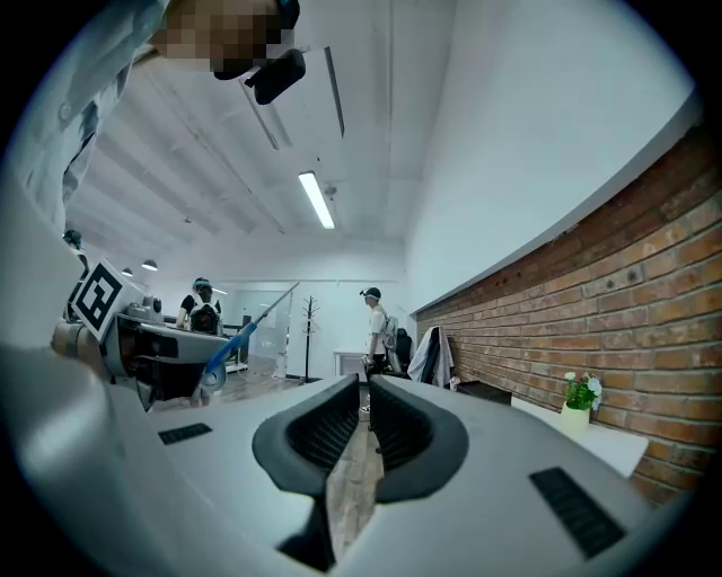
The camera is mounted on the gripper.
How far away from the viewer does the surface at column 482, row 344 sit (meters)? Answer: It's about 1.056 m away.
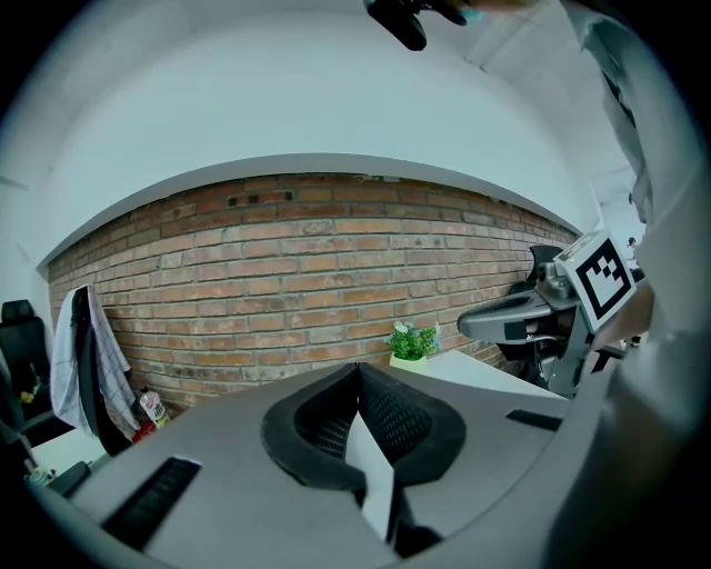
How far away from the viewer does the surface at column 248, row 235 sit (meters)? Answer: It's about 0.497 m away.
